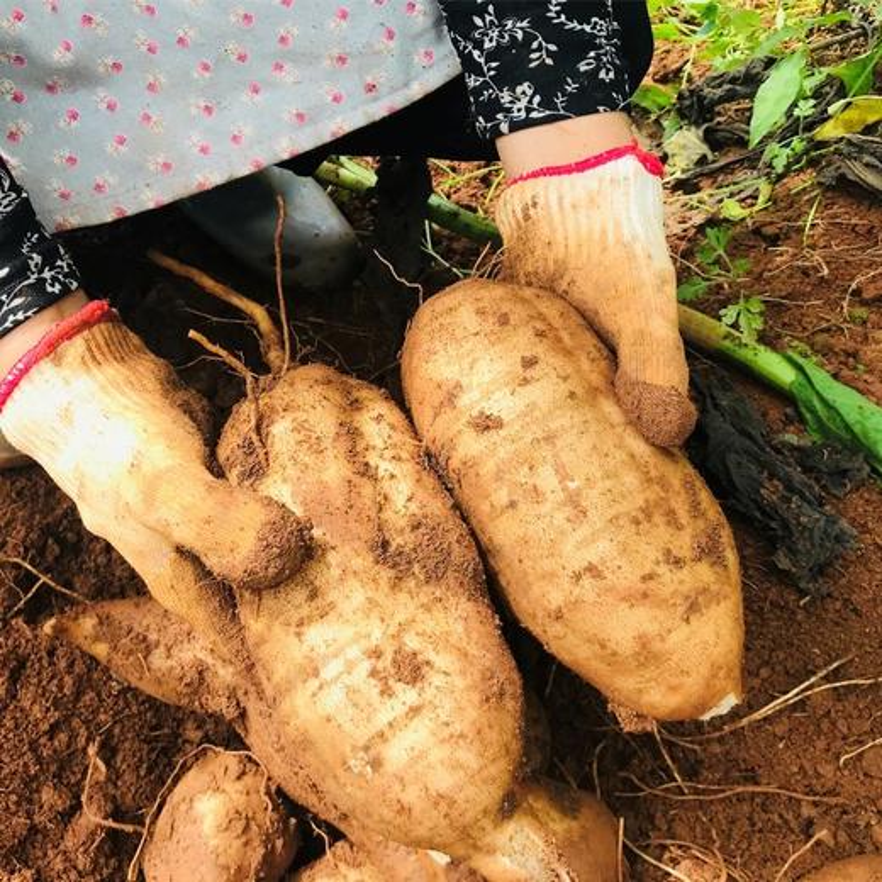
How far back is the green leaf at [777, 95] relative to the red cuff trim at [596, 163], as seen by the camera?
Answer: 247 mm.
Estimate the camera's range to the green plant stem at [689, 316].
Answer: 931 mm.
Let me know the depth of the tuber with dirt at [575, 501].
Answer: 695 mm.
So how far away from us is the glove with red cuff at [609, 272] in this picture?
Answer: 736 mm.
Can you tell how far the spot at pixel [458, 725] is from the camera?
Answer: 676 mm.
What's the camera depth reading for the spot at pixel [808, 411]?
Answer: 886 mm.
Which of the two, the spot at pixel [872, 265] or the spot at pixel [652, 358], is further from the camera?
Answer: The spot at pixel [872, 265].
